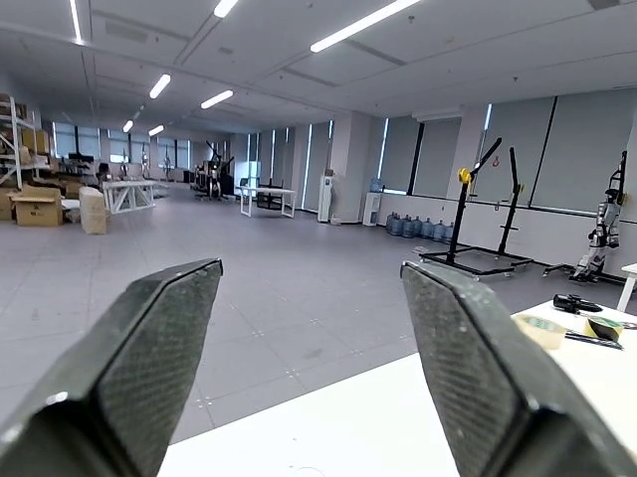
I'd like the distance from the camera to the surface at (300, 418). Answer in millimetres. Tell me briefly. Answer: Estimated at 468 mm.
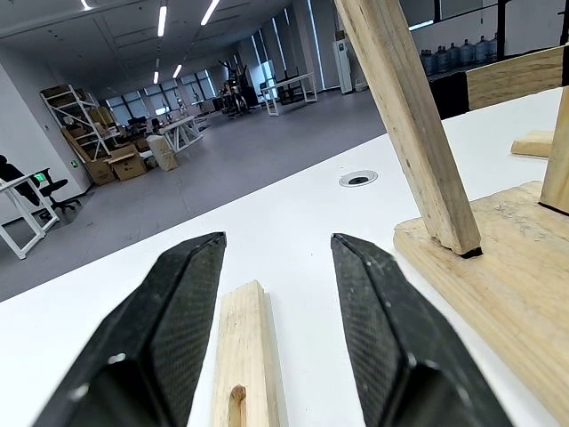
I'd like the distance from the camera to the surface at (176, 278). Answer in millimetres. Tell me briefly. Answer: Estimated at 67 mm.
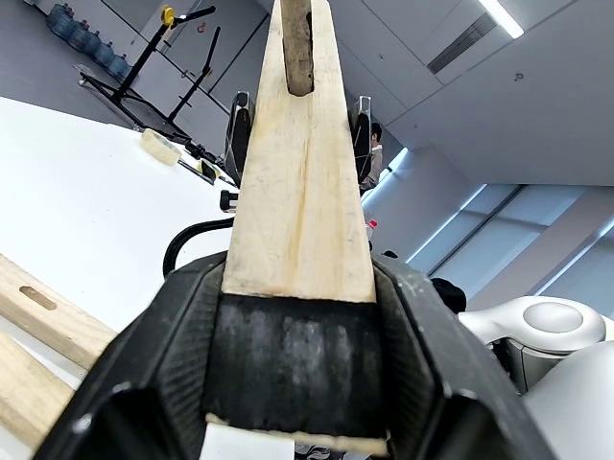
I'd like the distance from the camera to the surface at (310, 97). Answer in millimetres. Tell me briefly. Answer: Estimated at 123 mm.
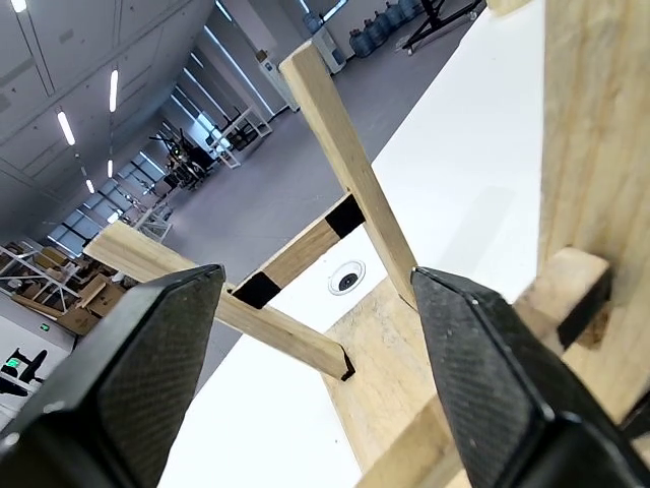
I'd like the distance from the camera to the surface at (598, 175). Answer in millimetres. Tell me briefly. Answer: Estimated at 79 mm.
